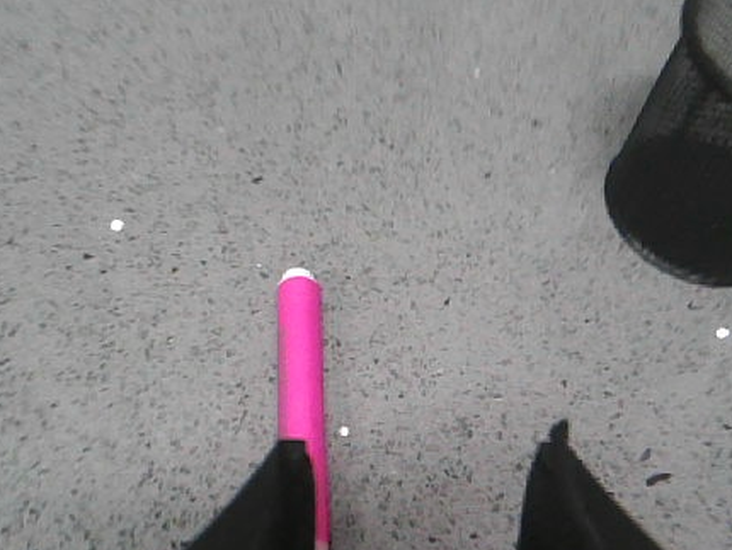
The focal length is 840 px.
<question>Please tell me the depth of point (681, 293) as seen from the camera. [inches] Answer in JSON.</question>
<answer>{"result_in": 13.0}</answer>
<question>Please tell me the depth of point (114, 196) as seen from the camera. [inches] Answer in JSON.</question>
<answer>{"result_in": 13.0}</answer>
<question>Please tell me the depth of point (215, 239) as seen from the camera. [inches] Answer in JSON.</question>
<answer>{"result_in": 12.8}</answer>
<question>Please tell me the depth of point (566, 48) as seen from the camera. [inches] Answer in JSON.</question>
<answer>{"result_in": 15.7}</answer>
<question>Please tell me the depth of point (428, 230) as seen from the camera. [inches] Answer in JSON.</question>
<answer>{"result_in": 13.2}</answer>
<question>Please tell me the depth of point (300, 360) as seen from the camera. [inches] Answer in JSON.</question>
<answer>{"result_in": 11.3}</answer>
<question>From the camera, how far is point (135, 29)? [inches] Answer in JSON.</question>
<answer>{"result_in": 14.8}</answer>
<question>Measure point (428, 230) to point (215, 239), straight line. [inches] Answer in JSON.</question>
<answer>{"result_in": 3.3}</answer>
